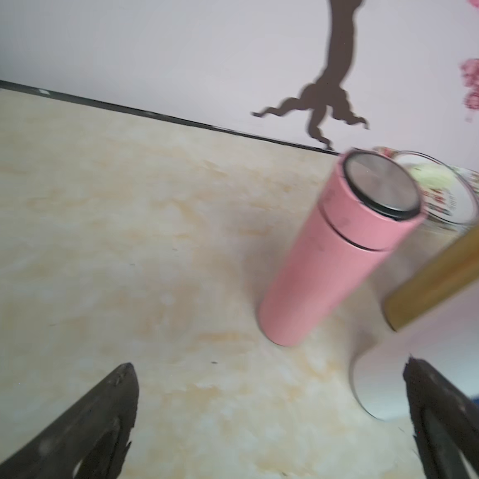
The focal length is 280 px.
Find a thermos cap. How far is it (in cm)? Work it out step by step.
Position in the image: (382, 184)
Edges: (345, 159), (419, 211)
Apparent size = √((419 - 345)² + (211 - 159)²) = 90 px
Real size ≈ 5.4 cm
Depth = focal length × real size / apparent size = 280 × 5.4 / 90 = 16.8 cm
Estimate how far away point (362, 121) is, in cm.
59.1
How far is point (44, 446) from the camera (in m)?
0.058
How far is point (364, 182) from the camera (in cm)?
17.0
